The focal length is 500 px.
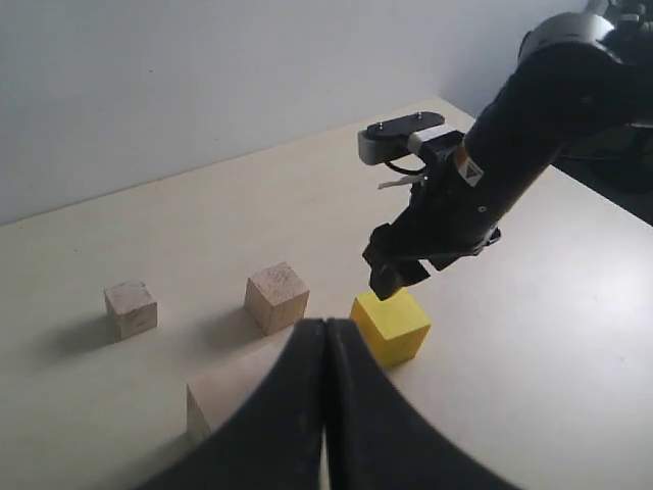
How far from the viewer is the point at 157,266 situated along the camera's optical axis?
23.60 inches

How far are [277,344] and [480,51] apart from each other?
0.835m

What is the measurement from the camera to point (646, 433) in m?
0.541

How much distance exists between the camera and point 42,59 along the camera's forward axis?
0.529 metres

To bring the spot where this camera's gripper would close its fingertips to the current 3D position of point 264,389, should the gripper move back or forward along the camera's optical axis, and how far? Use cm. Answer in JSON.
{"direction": "back", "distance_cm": 3.5}

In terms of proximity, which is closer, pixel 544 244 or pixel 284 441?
pixel 284 441

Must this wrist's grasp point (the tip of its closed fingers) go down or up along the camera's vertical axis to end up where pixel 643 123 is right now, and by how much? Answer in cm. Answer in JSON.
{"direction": "up", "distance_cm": 9.3}

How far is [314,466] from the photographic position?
6.2 cm

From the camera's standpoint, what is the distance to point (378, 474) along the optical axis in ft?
0.200

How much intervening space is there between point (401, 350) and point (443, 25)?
2.194ft

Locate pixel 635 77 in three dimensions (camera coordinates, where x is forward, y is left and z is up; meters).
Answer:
(0.297, -0.182, 0.085)

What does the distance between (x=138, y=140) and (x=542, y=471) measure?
0.596 meters

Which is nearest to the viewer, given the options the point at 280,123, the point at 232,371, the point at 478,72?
the point at 232,371

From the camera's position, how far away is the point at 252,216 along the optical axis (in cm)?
69.6

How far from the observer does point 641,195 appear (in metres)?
2.426

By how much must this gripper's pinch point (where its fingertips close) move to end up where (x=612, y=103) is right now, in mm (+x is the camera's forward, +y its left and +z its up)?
(186, -172, 103)

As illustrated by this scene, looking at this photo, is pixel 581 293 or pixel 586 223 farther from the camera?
pixel 586 223

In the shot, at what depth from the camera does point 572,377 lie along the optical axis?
581 mm

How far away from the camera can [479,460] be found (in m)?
0.487

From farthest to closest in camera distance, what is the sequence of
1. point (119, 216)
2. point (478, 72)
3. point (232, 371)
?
1. point (478, 72)
2. point (119, 216)
3. point (232, 371)

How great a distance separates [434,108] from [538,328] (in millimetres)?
554

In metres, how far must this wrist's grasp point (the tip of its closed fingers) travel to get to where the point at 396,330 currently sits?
0.406

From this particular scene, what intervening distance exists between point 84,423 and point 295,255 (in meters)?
0.299

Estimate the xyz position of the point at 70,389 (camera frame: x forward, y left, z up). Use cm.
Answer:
(47.2, 23.6, -15.5)

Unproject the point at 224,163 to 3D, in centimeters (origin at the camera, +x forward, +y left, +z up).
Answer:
(77.8, 15.4, 9.0)

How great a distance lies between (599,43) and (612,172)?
97.15 inches

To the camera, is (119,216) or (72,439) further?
(119,216)
